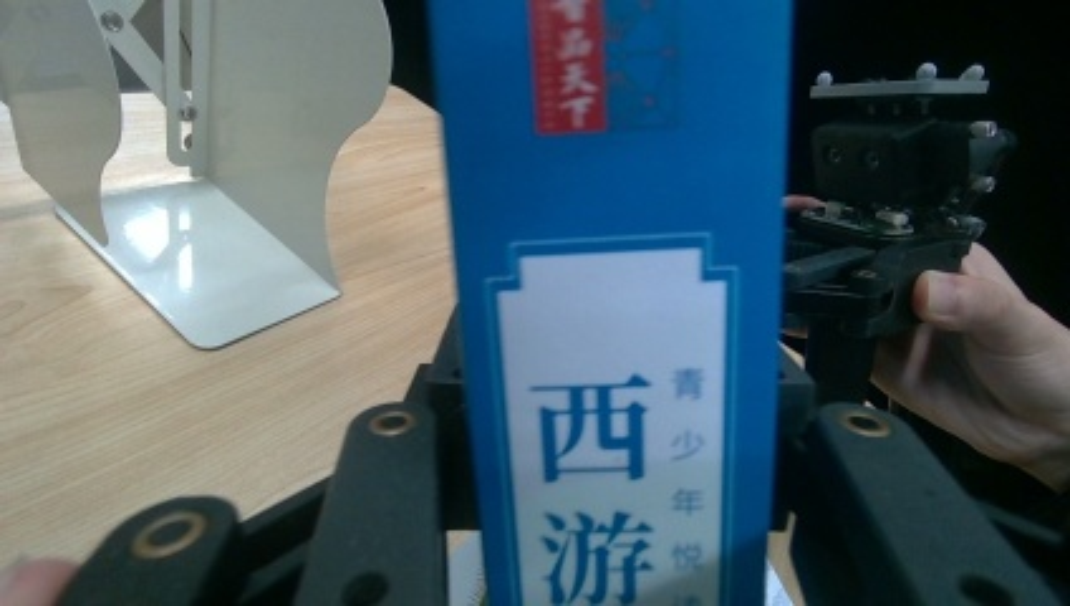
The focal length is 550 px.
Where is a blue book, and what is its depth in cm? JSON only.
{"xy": [614, 97], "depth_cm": 5.1}
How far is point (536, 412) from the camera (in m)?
0.061
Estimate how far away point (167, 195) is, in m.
0.335
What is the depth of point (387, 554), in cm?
5.3
